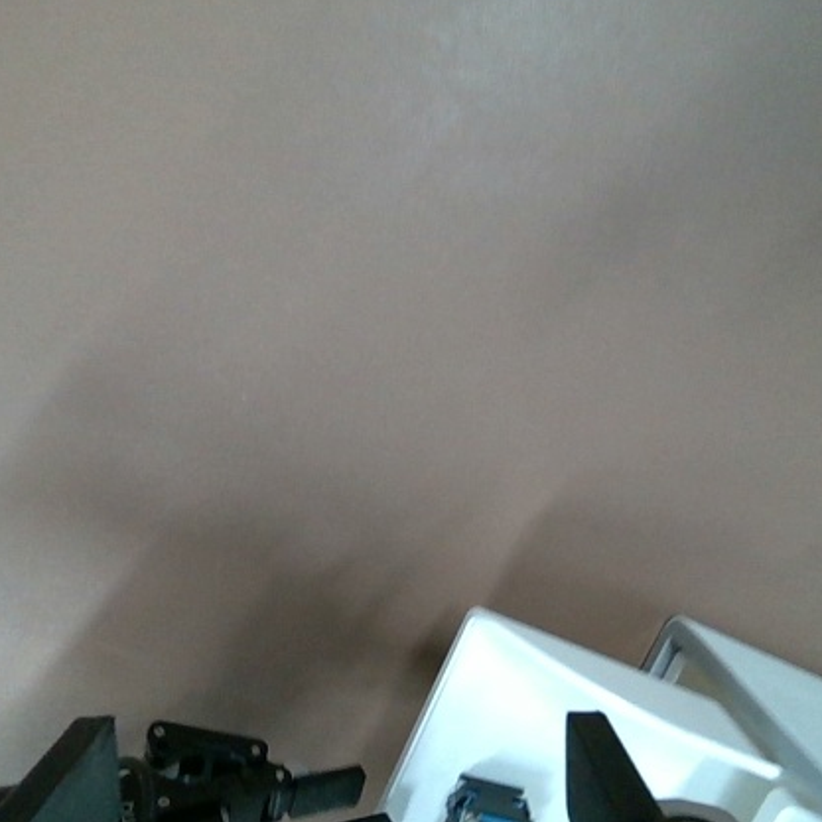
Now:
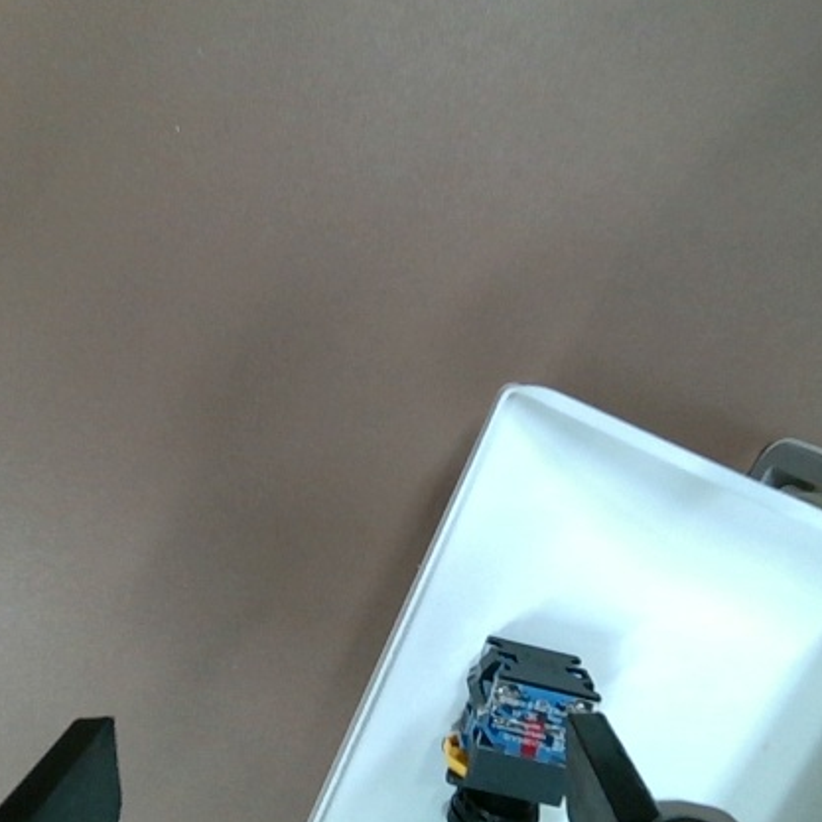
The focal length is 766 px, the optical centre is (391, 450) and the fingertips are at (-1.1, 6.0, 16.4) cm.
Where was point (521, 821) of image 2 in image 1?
out of view
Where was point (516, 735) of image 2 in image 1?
out of view
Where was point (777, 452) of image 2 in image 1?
[672, 627]
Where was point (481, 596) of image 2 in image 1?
[456, 747]
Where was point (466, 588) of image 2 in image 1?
[445, 742]
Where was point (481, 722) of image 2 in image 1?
out of view
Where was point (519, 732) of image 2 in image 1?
out of view
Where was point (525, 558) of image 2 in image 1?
[485, 723]
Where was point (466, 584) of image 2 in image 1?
[445, 740]
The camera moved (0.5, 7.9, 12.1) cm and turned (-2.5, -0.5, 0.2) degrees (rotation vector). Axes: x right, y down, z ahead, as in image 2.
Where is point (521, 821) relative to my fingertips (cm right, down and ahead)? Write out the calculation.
In image 1: out of view, so can't triangulate
Estimated depth ≈ 23.2 cm
Right of the camera = (x - centre x) * depth / focal length = (521 - 391) * 23.2 / 766 = 3.9 cm
Down from the camera = (y - centre y) * depth / focal length = (821 - 450) * 23.2 / 766 = 11.2 cm
Offset = (right, down, depth) - fingertips = (3.9, 11.2, 23.2) - (-1.1, 6.0, 16.4) = (5.0, 5.2, 6.8) cm
Between the fingers? no
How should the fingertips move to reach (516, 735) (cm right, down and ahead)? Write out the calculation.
In image 1: out of view, so can't triangulate
Estimated depth ≈ 22.7 cm
Right of the camera = (x - centre x) * depth / focal length = (516 - 391) * 22.7 / 766 = 3.7 cm
Down from the camera = (y - centre y) * depth / focal length = (735 - 450) * 22.7 / 766 = 8.4 cm
Offset = (right, down, depth) - fingertips = (3.7, 8.4, 22.7) - (-1.1, 6.0, 16.4) = (4.8, 2.4, 6.3) cm
Between the fingers? no
